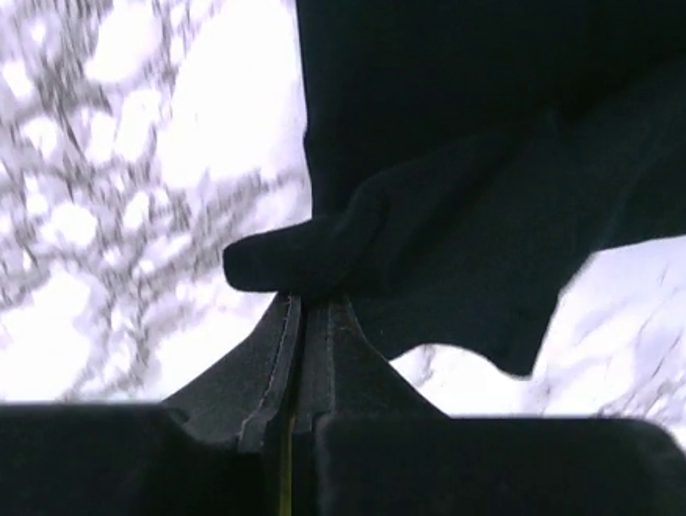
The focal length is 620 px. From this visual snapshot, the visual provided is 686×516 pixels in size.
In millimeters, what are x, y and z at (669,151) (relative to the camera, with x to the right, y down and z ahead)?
(124, -40, 229)

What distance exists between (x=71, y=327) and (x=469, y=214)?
0.699ft

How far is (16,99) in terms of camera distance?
247mm

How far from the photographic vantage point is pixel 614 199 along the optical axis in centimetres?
23.5

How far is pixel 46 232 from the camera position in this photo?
28.4 cm

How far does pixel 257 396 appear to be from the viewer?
0.271 feet

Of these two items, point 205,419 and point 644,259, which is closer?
point 205,419

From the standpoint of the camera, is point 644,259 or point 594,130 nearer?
point 594,130

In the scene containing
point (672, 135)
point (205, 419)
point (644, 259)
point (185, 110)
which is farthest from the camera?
point (644, 259)

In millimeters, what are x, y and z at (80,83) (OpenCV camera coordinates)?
(-106, -70, 242)

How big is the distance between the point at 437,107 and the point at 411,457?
216 mm

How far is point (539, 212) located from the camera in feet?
0.76

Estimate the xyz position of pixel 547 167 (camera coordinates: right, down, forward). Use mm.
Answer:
(76, -34, 227)

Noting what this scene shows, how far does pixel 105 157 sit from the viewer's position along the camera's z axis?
26.0cm

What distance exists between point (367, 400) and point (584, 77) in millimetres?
191

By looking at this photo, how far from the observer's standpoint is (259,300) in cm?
29.9

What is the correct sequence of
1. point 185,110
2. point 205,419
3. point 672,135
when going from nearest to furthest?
point 205,419 → point 672,135 → point 185,110

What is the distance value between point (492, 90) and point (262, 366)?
17.3 cm

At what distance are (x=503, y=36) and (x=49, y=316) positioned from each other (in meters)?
0.25

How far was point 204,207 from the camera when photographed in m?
0.27

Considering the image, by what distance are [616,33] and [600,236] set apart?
3.09 inches

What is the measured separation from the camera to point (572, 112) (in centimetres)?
23.4

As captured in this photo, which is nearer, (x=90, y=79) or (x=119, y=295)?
(x=90, y=79)
